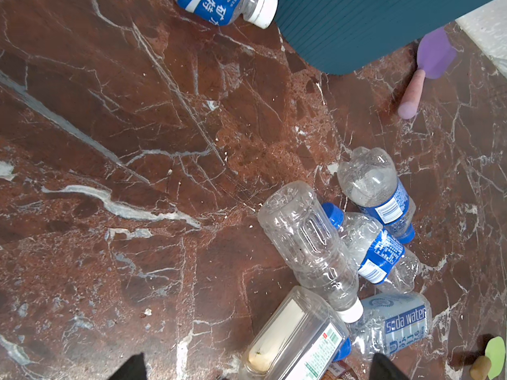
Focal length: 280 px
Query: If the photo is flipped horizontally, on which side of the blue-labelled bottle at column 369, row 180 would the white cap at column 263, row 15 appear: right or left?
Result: right
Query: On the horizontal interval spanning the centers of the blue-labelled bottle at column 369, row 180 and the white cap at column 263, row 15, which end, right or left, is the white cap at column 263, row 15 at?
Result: left
